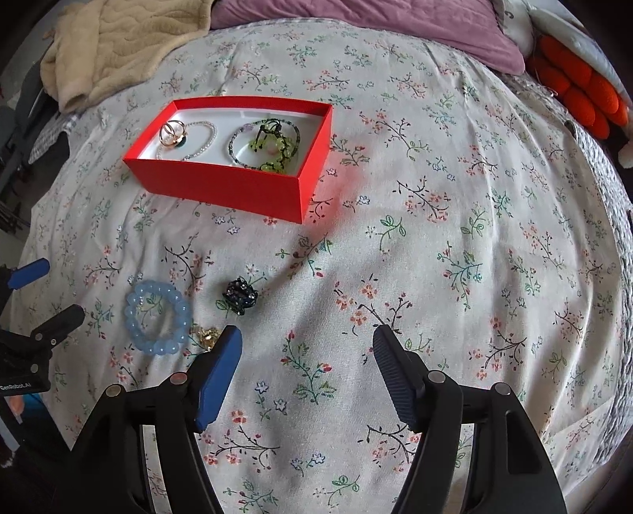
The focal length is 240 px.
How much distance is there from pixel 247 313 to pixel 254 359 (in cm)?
3.4

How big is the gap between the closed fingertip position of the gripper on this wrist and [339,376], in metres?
0.048

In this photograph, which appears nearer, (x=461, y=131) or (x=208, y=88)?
(x=461, y=131)

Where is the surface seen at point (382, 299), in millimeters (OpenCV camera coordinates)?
(52, 23, 167)

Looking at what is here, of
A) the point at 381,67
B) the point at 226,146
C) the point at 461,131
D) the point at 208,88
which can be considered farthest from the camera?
the point at 208,88

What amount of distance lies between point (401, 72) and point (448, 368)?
0.370m

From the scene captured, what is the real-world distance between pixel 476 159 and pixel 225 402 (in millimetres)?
338

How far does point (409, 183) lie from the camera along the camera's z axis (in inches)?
7.98

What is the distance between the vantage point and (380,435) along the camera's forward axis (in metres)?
0.132

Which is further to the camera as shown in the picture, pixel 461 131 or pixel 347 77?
pixel 347 77

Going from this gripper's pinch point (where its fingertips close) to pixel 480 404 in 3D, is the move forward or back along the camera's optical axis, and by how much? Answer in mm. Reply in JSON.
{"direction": "back", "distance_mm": 71}

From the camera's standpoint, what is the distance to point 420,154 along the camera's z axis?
21.5cm

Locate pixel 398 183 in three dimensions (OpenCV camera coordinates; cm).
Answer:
(8.0, -7.6, 20.2)

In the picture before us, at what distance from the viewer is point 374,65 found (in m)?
0.253

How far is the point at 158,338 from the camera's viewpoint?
0.535 ft

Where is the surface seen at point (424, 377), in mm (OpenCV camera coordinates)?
(41, 39, 73)

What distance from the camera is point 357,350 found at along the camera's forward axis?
0.158m

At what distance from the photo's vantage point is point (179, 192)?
20.1 cm

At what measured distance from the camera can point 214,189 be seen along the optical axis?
0.600ft

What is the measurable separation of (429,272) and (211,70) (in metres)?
0.416

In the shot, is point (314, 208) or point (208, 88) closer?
point (314, 208)

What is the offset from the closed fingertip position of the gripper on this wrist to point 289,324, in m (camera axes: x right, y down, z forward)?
(-0.015, 0.004, 0.039)

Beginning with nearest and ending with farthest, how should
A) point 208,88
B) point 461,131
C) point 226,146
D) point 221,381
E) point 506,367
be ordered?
point 221,381
point 506,367
point 226,146
point 461,131
point 208,88

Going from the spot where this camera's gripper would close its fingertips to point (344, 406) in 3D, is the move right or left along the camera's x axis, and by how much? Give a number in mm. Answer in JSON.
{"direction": "right", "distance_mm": 22}

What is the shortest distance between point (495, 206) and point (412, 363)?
21.1 centimetres

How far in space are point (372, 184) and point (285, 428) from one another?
0.675 feet

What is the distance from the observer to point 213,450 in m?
0.131
